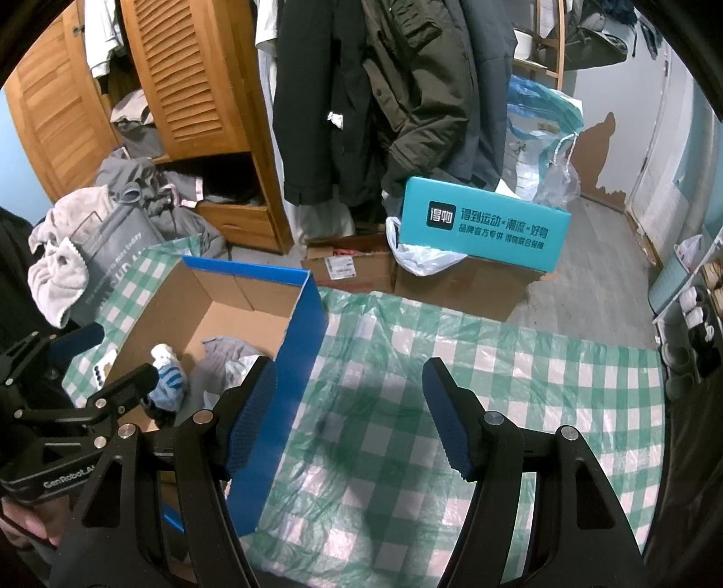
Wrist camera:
### How far back from the lens is point (212, 152) (cm)? Reply in plain English.
Along the camera's viewing axis, point (212, 152) is 69.0 cm out.

### Kindly provide the distance between point (534, 181) and the green-checked cloth seen at (406, 407). Use cm. Reply in plain English.
distance from point (534, 181) to the green-checked cloth seen at (406, 407) is roughly 47.9 cm

### Between the green-checked cloth seen at (406, 407) and point (208, 133), which is at greater depth? Reply in plain English.
As for the green-checked cloth seen at (406, 407) and point (208, 133), the farther away is point (208, 133).

### Report the depth value at point (534, 181). Use cm. Reply in plain English.
The estimated depth of point (534, 181) from the camera is 43.0 cm.

### Report the depth value at point (470, 417). Use cm. Reply in plain English.
From the lens, point (470, 417) is about 7.4 cm away.

### Can you tell if point (292, 449) is closer to the camera than point (179, 195)?
yes

